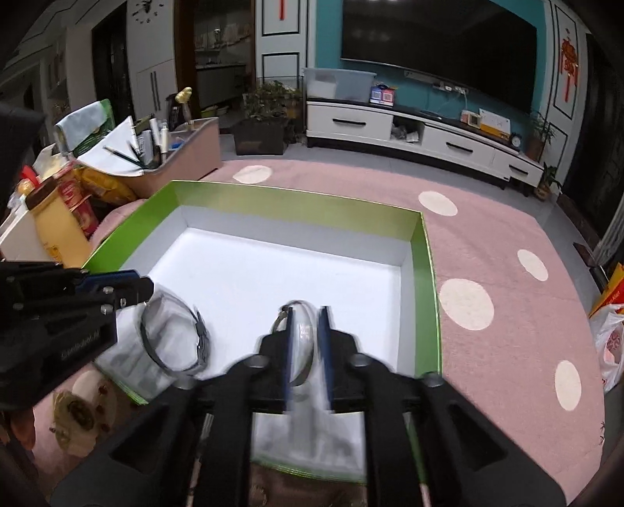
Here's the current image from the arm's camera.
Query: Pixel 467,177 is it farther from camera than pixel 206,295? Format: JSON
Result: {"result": true}
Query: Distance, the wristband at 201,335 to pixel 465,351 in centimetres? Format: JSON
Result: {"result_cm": 23.3}
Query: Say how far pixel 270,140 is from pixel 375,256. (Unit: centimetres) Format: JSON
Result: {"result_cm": 156.7}
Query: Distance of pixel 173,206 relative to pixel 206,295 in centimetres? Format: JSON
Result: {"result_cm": 12.5}
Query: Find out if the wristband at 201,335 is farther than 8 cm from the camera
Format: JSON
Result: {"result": true}
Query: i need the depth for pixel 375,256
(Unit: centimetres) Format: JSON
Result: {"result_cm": 24.6}
